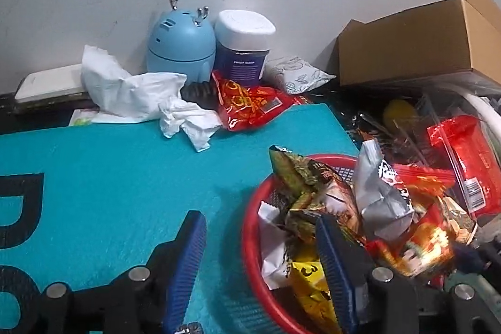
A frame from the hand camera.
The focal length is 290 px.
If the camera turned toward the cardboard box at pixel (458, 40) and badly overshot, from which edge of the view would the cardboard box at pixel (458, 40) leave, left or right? Left.
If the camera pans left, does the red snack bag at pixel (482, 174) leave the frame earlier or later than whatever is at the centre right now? Earlier.
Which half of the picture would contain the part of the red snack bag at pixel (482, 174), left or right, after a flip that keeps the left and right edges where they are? Right.
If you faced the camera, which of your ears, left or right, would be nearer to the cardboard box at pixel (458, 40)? Left.
